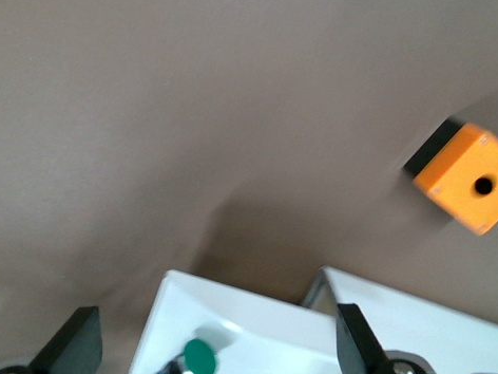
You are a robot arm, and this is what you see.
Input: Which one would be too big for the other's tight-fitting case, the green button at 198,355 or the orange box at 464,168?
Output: the orange box
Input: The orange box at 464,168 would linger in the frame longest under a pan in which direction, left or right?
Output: right
